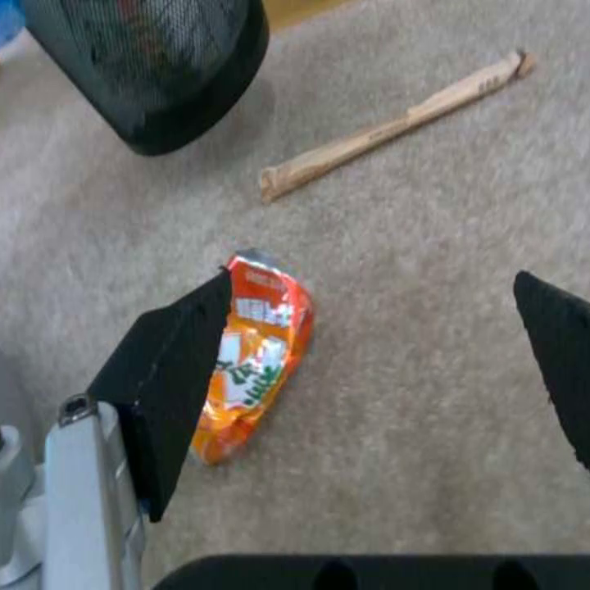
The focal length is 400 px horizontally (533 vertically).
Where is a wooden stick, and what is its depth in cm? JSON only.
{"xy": [393, 126], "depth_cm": 36.9}
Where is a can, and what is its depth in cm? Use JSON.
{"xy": [256, 360], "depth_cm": 24.7}
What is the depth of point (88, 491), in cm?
6.4
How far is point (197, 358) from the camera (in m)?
0.107
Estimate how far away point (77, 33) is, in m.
0.330
